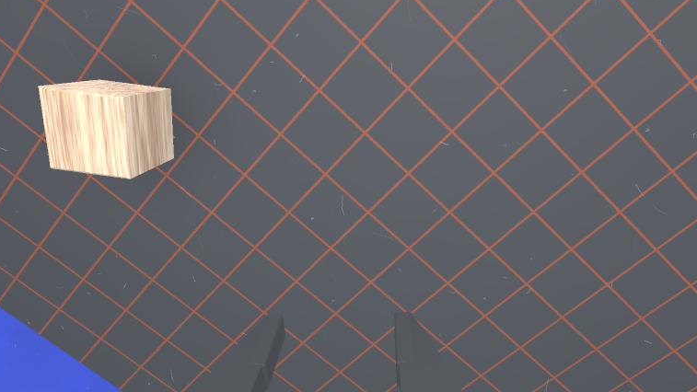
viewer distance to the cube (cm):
17.4
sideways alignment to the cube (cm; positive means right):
-10.9
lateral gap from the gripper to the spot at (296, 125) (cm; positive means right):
-3.2
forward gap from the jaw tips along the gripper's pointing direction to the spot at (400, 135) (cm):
9.2
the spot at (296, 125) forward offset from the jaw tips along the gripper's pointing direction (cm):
9.5
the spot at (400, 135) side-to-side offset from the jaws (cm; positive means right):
+2.5
